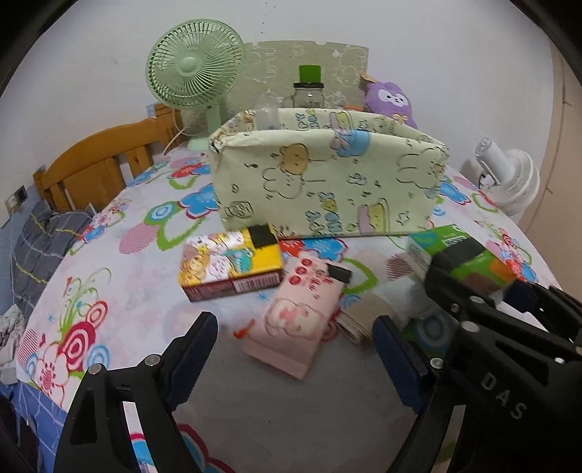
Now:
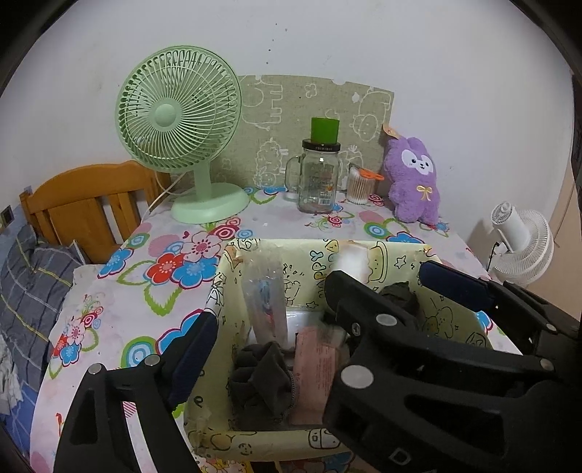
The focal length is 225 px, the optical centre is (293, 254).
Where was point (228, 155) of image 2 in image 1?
[233, 105]
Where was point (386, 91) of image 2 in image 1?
[361, 47]
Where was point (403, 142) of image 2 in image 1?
[379, 84]
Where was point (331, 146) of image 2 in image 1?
[316, 83]
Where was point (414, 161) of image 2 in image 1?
[389, 97]
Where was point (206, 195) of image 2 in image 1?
hidden
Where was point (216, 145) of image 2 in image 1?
[227, 84]
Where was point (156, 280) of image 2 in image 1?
[179, 177]
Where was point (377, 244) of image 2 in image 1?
[342, 111]
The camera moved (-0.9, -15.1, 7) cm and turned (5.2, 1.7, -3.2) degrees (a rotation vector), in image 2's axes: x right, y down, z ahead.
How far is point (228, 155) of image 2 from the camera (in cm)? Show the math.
Same point in image 1: (233, 105)
Lens distortion: too large to triangulate
Estimated depth ≈ 49.2 cm
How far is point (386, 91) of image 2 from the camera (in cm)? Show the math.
Same point in image 1: (361, 47)
Lens distortion: too large to triangulate
Estimated depth ≈ 39.2 cm
